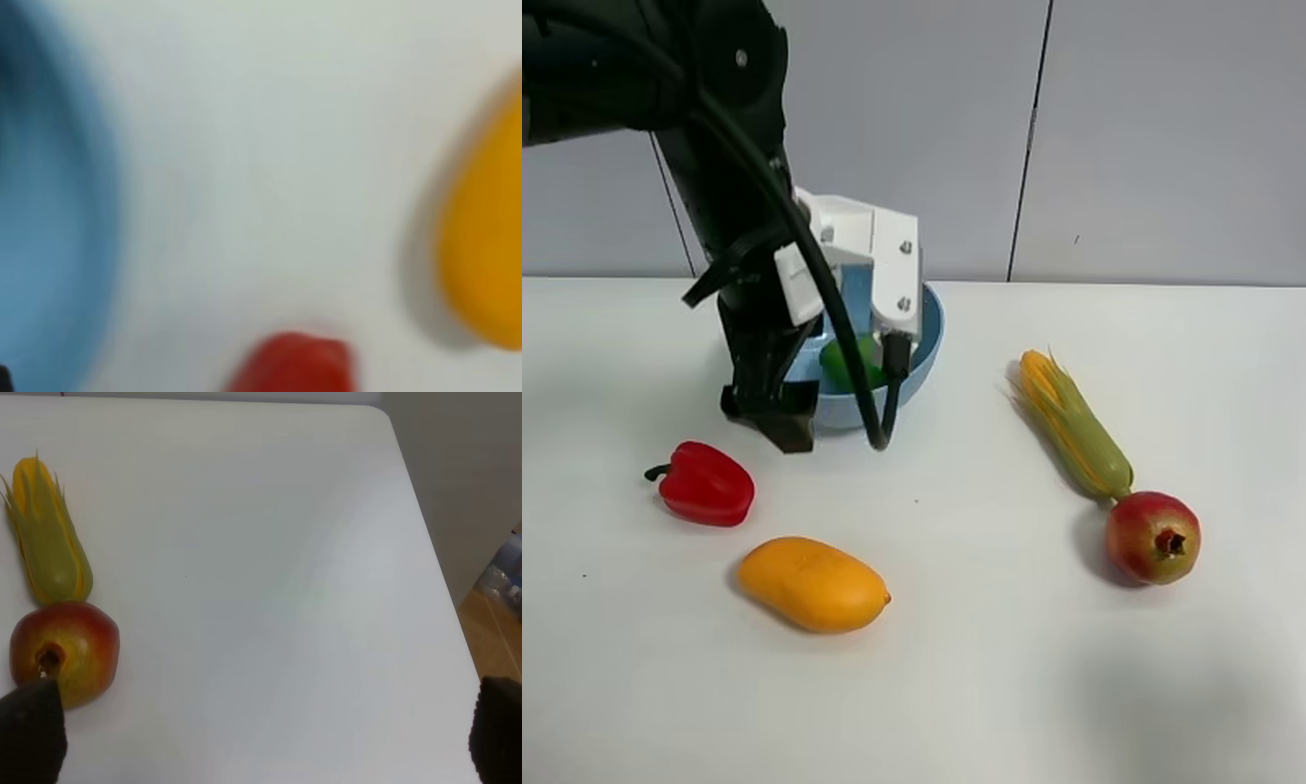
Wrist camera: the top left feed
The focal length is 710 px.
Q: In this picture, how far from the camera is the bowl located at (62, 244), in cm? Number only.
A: 31.9
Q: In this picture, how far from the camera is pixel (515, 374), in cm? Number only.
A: 32.9
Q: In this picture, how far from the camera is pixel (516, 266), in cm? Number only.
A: 28.2
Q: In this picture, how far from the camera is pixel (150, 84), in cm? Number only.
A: 31.6
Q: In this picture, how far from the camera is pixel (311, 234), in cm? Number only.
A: 32.1
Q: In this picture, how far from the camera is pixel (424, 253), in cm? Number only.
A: 32.0
